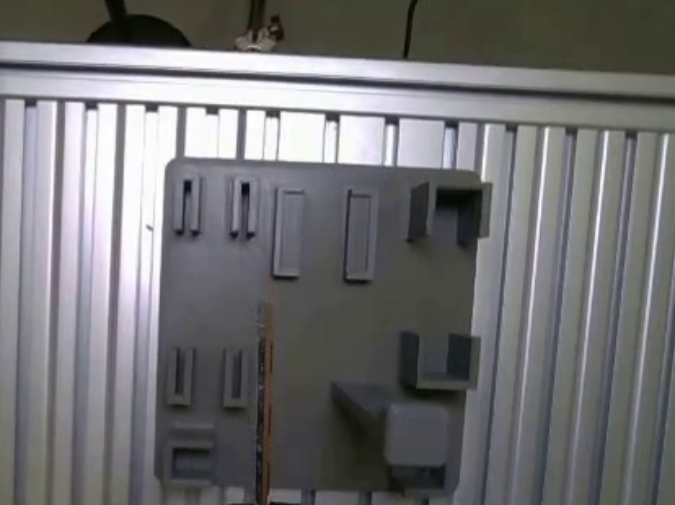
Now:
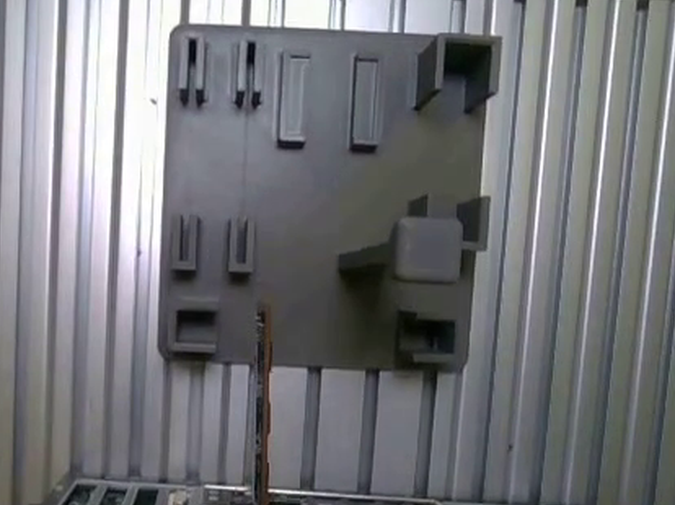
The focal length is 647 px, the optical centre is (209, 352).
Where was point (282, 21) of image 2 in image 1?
[277, 154]
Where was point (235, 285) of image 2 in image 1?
[230, 416]
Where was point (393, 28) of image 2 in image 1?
[387, 160]
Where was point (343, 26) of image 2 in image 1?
[337, 159]
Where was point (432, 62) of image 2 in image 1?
[424, 208]
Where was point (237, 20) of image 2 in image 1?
[232, 152]
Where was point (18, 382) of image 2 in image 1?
[17, 502]
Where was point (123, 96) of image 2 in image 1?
[119, 227]
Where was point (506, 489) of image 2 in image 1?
out of view
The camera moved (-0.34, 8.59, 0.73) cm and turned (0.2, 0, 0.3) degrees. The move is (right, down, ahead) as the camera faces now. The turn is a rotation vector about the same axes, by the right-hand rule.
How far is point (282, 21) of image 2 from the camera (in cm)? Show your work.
In image 1: (277, 154)
Lens distortion: small
With the camera's turn undone = (277, 154) rotated by (-0.2, 0, -0.3) degrees = (276, 156)
Shift in y = 156 − 21 = 135 px
Pixels from centre = 156 − 352 = -196 px
Depth = (focal length × move down − pixels from centre × move ahead) / shift = (647 × 8.59 − (-196) × 0.73) / 135 = (5557.73 − (-143.08)) / 135 = 5700.81 / 135 = 42.2 cm
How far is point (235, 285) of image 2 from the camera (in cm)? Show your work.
In image 1: (230, 416)
Lens distortion: small
With the camera's turn undone = (230, 416) rotated by (-0.2, 0, -0.3) degrees = (230, 418)
Shift in y = 418 − 285 = 133 px
Pixels from centre = 418 − 352 = 66 px
Depth = (focal length × move down − pixels from centre × move ahead) / shift = (647 × 8.59 − 66 × 0.73) / 133 = (5557.73 − 48.18) / 133 = 5509.55 / 133 = 41.4 cm
